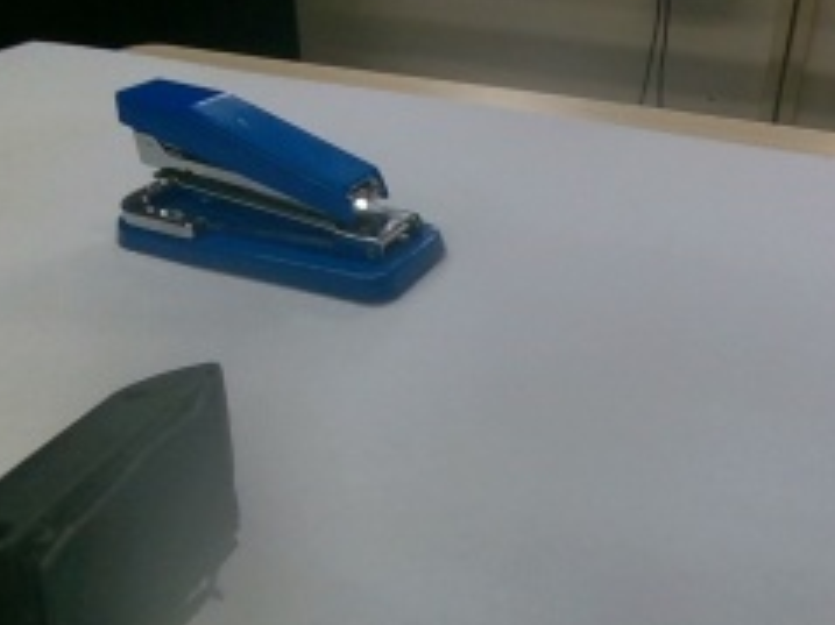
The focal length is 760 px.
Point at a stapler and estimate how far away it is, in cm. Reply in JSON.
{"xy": [256, 207], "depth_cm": 28.7}
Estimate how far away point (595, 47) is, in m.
1.445
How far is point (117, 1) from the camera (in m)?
1.010
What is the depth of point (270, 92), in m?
0.475
